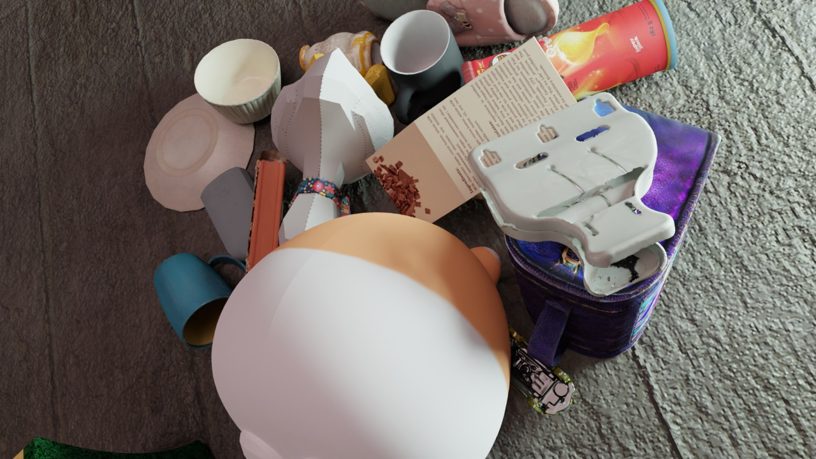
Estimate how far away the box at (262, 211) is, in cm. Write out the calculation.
Opposite edges: (265, 150), (252, 267)
Actual span ≈ 14.2 cm
Apparent span = sqrt((265 - 252)^2 + (267 - 150)^2) = 118 px
Focal length ≈ 580 px
Distance = focal length * actual span / apparent span = 580 * 14.2 / 118 = 69.8 cm
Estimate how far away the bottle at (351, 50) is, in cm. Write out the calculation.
Opposite edges: (298, 57), (374, 61)
Actual span ≈ 9.9 cm
Apparent span = sqrt((374 - 298)^2 + (61 - 57)^2) = 76 px
Distance = focal length * actual span / apparent span = 580 * 9.9 / 76 = 75.6 cm
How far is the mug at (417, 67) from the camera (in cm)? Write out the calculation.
Opposite edges: (409, 12), (432, 107)
Actual span ≈ 11.7 cm
Apparent span = sqrt((432 - 409)^2 + (107 - 12)^2) = 98 px
Distance = focal length * actual span / apparent span = 580 * 11.7 / 98 = 69.2 cm
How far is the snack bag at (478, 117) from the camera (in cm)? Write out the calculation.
Opposite edges: (390, 197), (560, 77)
Actual span ≈ 21.4 cm
Apparent span = sqrt((560 - 390)^2 + (197 - 77)^2) = 208 px
Distance = focal length * actual span / apparent span = 580 * 21.4 / 208 = 59.7 cm
